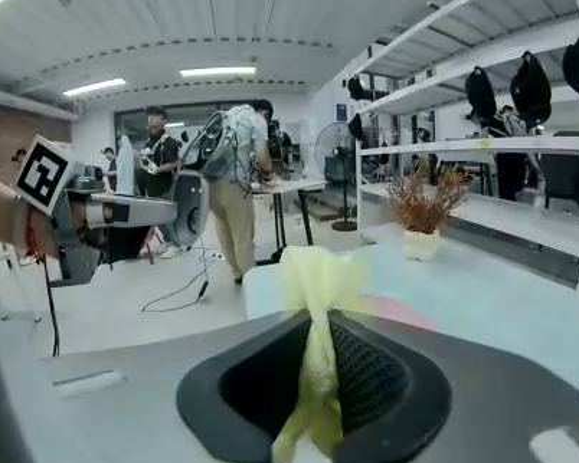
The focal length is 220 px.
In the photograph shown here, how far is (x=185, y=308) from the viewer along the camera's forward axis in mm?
1576

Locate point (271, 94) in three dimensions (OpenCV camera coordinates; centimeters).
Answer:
(-47.0, -301.3, 424.2)

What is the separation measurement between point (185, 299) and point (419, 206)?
177.6 cm

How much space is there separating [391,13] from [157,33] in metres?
2.963

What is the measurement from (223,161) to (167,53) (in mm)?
2772

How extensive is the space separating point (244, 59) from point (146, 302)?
376.0 centimetres

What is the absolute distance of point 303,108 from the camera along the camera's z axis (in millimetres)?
4425

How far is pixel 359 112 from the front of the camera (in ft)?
6.021

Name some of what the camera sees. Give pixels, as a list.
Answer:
- yellow cloth (317, 295)

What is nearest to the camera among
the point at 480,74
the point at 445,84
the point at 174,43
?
the point at 480,74

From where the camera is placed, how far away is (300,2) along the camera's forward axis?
1.648m

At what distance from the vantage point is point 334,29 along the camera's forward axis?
2.168m

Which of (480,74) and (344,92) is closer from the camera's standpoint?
(480,74)

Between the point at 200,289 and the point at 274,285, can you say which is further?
the point at 200,289

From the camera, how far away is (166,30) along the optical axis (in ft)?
6.382

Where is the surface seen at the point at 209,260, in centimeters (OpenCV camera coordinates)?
(-83.3, 31.7, 226.3)

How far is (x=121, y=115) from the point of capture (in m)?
4.176

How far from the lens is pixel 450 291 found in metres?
0.381
